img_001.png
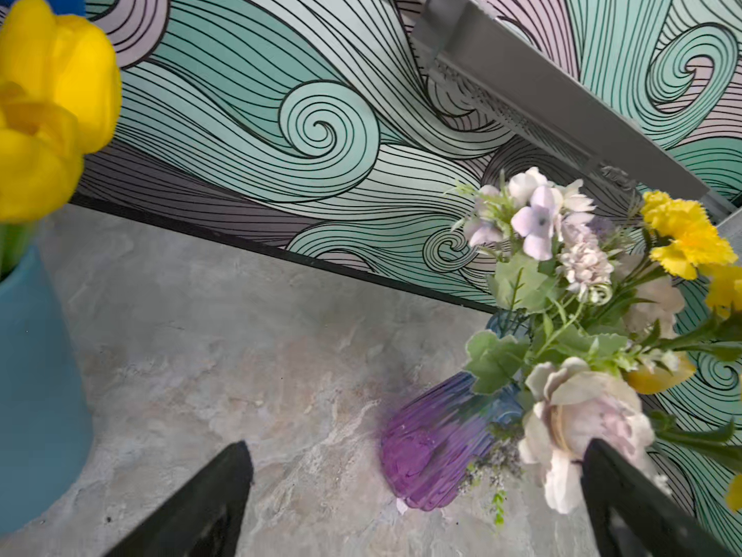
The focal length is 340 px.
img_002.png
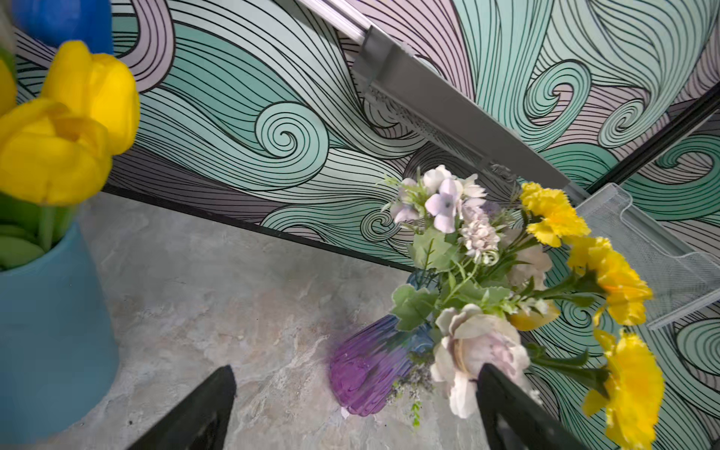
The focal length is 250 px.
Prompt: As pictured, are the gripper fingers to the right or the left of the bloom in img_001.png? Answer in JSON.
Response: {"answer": "left"}

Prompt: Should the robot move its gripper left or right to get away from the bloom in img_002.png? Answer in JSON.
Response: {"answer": "left"}

